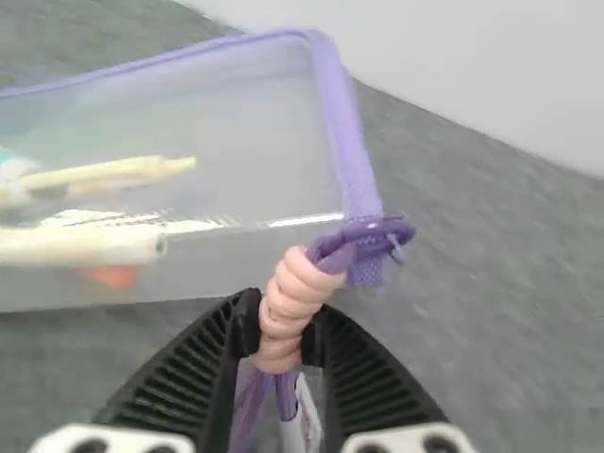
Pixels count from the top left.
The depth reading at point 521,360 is 270 millimeters.
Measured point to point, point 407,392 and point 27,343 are 156 millimeters apart.
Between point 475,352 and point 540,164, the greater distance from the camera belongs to point 540,164.
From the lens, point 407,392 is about 86 millimeters away.
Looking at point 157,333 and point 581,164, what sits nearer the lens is point 157,333.
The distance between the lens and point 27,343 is 169 millimeters.
